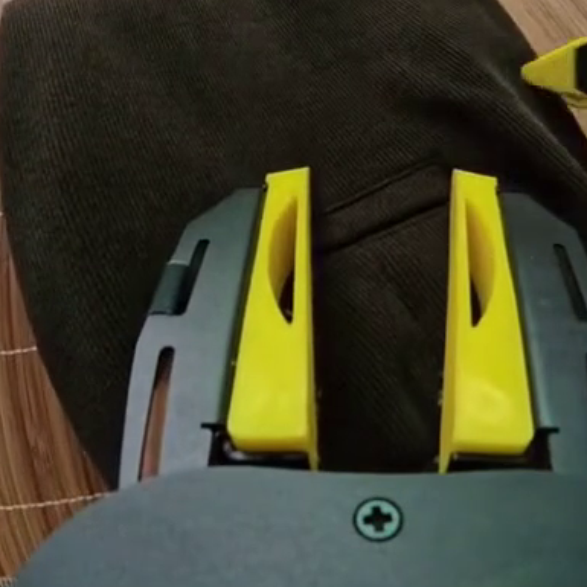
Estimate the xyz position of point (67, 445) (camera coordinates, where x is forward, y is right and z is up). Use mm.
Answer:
(171, -96, -68)

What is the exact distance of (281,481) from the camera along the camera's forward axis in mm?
66

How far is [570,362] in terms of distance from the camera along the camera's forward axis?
3.06 inches

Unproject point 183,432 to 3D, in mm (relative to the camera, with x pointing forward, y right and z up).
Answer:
(81, -21, -27)

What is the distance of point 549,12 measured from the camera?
289 mm

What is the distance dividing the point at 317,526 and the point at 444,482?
0.065 feet

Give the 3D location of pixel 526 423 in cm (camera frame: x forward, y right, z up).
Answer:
(7.3, 4.2, -2.6)

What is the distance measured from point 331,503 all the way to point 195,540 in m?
0.021

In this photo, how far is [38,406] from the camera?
173 mm

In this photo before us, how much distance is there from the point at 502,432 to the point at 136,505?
0.063 m

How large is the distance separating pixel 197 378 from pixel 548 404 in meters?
0.069

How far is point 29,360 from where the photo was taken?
0.581 ft

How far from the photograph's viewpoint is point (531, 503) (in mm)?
56

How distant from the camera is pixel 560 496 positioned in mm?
56

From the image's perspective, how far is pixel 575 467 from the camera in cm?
6.5

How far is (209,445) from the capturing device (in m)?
0.079

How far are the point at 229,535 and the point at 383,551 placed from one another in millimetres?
22

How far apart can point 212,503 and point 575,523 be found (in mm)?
54
